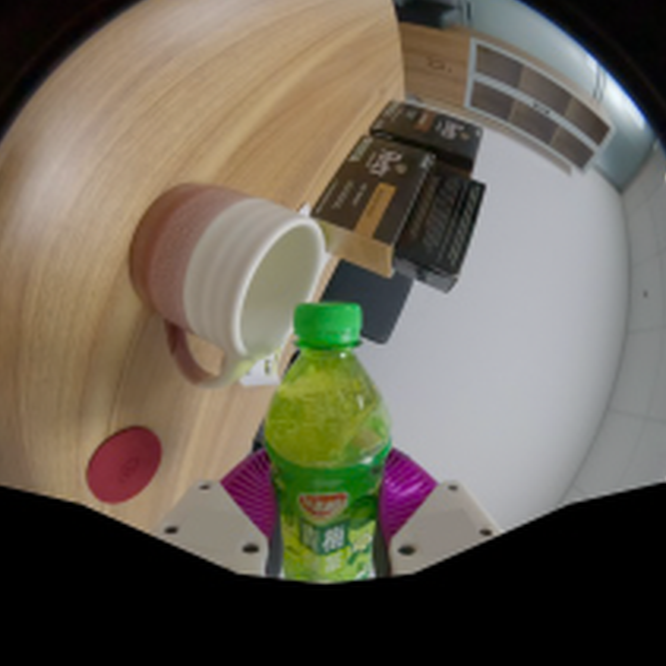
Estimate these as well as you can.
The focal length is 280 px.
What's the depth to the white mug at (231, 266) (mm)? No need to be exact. 95 millimeters
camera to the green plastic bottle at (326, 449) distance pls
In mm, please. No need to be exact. 92 millimeters
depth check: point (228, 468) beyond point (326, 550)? Yep
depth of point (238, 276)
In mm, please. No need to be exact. 94 millimeters
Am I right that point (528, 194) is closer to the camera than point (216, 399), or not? Nope
